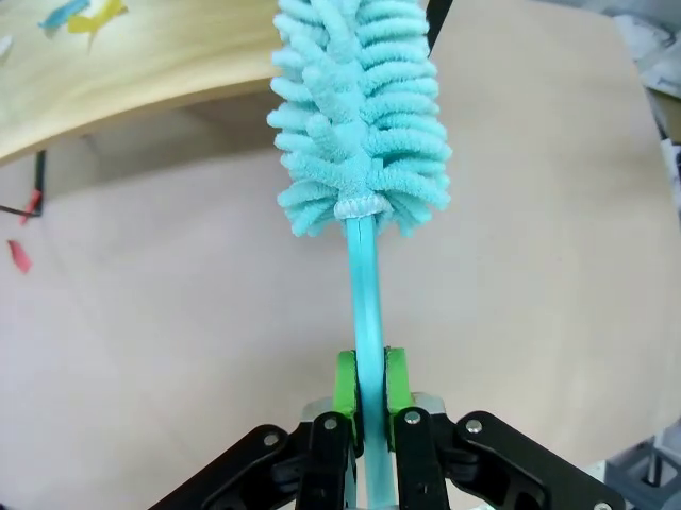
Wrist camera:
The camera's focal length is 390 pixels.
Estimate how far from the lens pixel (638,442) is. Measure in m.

0.373

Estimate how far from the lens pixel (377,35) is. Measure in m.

0.126

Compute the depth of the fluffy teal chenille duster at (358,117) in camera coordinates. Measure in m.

0.128

